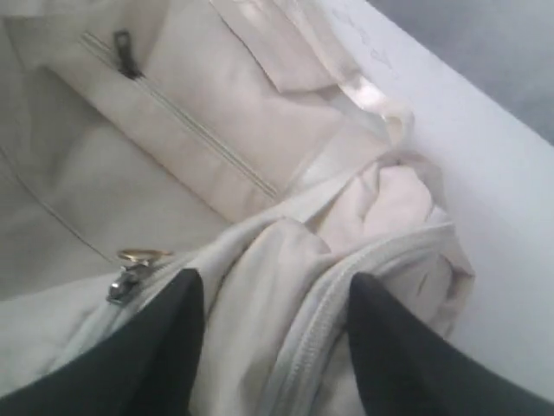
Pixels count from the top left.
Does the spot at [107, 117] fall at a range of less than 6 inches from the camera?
nope

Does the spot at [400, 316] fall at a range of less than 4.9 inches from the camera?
yep

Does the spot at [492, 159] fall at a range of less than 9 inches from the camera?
nope

